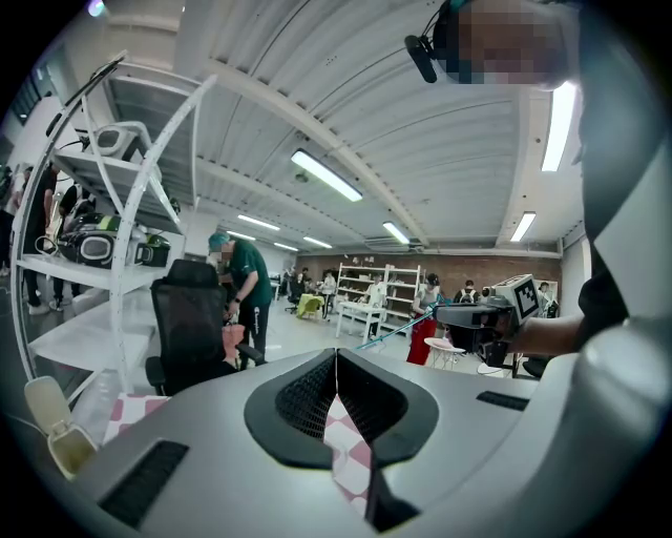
(1) Pixel x=422, y=254 and pixel x=295, y=269: which one is nearer to the camera?
a. pixel x=295, y=269 b. pixel x=422, y=254
Solution: b
(2) Where along the depth axis is pixel x=366, y=170, counting from the camera?
a. 13.5 ft b. 6.6 ft c. 27.6 ft
Solution: b
(3) Straight-line distance, pixel x=295, y=269 to pixel x=390, y=243?
a. 2.8 ft b. 5.4 ft c. 10.2 ft d. 19.5 ft
Solution: c
